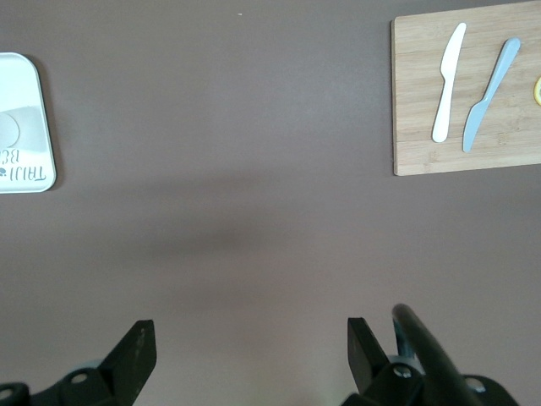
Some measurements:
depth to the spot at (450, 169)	0.53 m
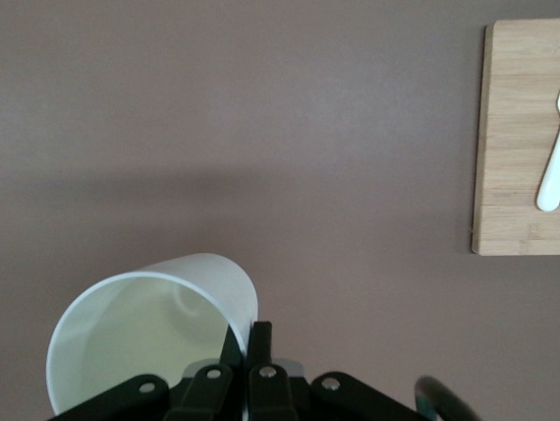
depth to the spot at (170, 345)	0.20 m
